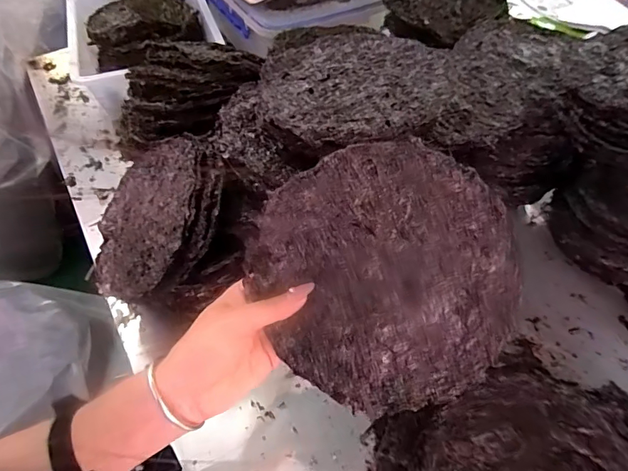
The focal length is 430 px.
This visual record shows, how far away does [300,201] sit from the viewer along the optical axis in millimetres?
331

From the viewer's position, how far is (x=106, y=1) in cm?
89.0

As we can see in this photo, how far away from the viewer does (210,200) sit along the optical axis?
43.2 cm

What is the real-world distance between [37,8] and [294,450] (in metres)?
1.002

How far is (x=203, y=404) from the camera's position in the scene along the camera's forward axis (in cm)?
30.4

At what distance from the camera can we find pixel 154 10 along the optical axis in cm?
78.4

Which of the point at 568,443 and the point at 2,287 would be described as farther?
the point at 2,287

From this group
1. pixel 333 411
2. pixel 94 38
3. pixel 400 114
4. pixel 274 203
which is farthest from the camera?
pixel 94 38

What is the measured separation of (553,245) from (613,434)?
321 millimetres

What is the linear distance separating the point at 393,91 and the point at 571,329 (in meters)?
0.388

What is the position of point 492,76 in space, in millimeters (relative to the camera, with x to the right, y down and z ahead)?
(208, -185, 495)

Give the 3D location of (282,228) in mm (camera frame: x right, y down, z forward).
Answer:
(-24, -5, 333)

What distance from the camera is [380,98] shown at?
40.6cm

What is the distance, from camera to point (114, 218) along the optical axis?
53.8 cm

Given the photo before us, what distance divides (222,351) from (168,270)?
0.160 metres

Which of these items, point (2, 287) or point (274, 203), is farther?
point (2, 287)

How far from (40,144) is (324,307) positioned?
105.4cm

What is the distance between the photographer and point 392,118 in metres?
0.380

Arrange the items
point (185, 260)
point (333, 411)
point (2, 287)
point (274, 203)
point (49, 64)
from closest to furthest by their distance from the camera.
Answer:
point (274, 203), point (185, 260), point (333, 411), point (49, 64), point (2, 287)

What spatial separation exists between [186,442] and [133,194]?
29.8 centimetres

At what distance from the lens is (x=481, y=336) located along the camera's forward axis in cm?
30.8

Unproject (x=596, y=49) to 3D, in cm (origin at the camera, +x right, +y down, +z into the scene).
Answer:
(32.2, -21.3, 48.5)

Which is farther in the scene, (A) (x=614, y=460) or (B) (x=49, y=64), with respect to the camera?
(B) (x=49, y=64)
